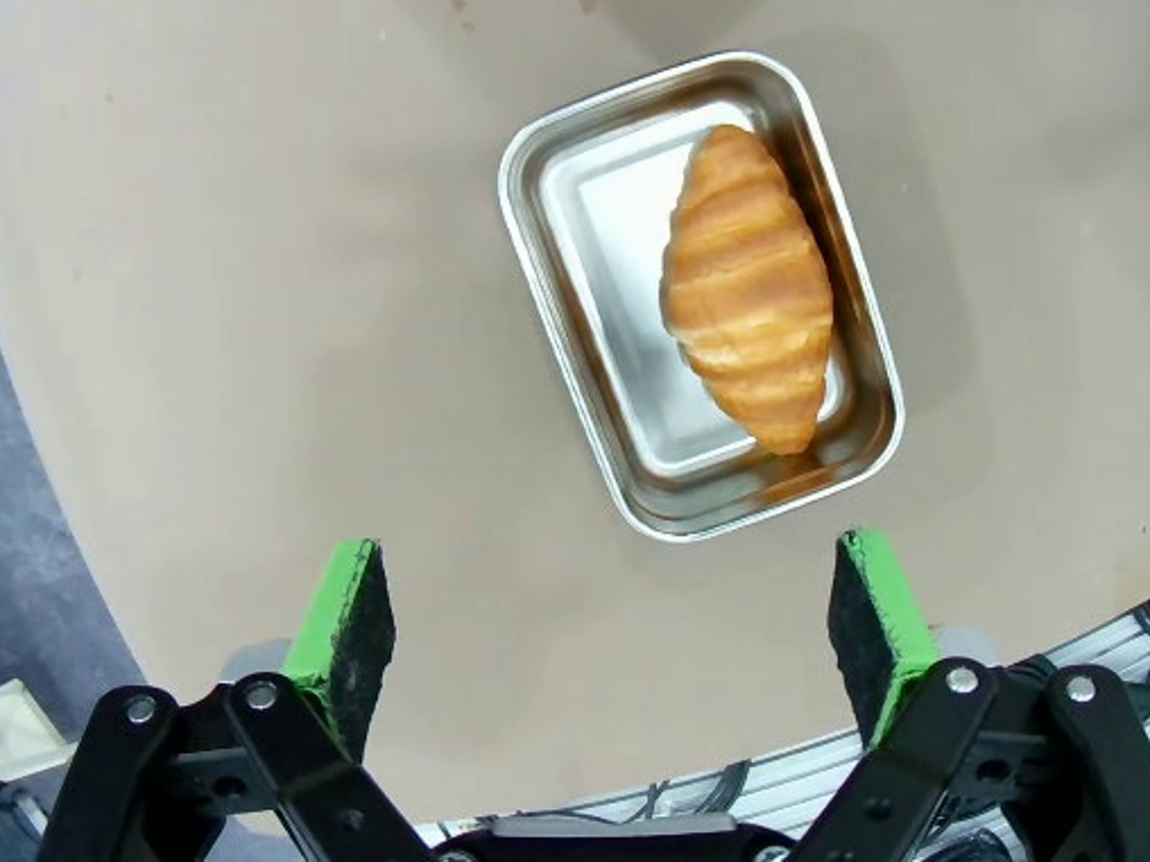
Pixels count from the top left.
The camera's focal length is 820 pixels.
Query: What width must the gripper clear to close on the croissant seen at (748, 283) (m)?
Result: 0.071 m
